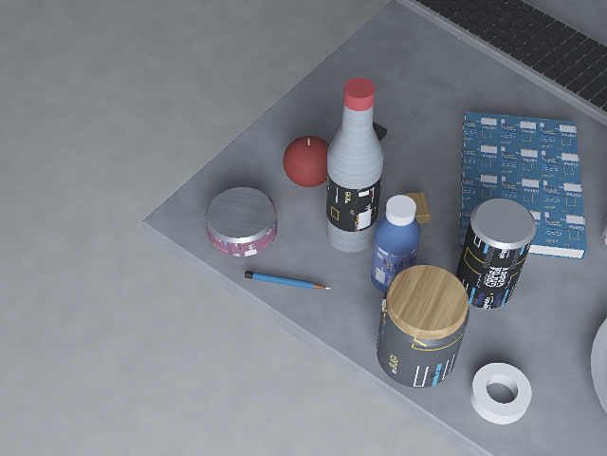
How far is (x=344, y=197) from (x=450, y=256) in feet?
0.529

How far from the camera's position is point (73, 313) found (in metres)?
1.673

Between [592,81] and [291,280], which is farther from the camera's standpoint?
[592,81]

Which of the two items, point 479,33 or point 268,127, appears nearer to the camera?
point 268,127

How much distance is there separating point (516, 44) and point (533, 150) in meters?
0.212

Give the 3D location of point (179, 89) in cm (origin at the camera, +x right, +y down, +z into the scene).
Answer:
(-34.0, -38.0, 210.5)

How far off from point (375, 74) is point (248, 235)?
1.162 feet

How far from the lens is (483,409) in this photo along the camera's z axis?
2.519 ft

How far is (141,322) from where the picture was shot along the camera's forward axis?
1.658 meters

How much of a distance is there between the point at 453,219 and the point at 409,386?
235 mm

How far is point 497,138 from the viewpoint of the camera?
98.9 cm

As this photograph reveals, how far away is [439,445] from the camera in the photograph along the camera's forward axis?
148.3 centimetres

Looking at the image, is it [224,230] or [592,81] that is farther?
[592,81]

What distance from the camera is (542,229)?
2.947 feet

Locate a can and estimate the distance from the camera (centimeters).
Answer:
(495, 251), 76.7 centimeters

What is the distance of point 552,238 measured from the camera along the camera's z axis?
0.890m

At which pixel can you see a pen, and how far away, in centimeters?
(283,280), 87.3 centimeters

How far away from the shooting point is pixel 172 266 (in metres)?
1.746

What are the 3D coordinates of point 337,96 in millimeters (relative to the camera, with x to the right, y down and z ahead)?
(47, -183, 1068)
